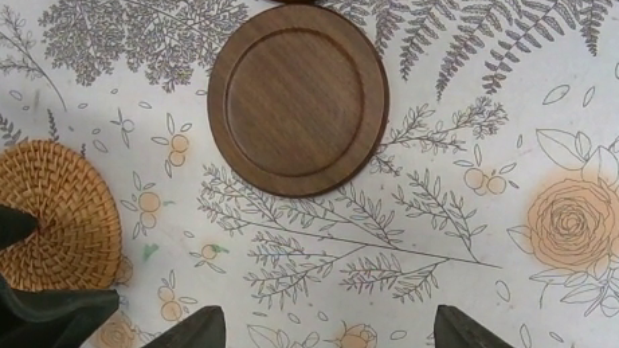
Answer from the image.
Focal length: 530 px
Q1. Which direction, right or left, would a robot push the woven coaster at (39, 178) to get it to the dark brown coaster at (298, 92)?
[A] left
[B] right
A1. B

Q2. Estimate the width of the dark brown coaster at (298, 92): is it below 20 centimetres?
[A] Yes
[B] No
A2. A

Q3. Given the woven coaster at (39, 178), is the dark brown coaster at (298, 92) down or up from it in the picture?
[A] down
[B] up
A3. B

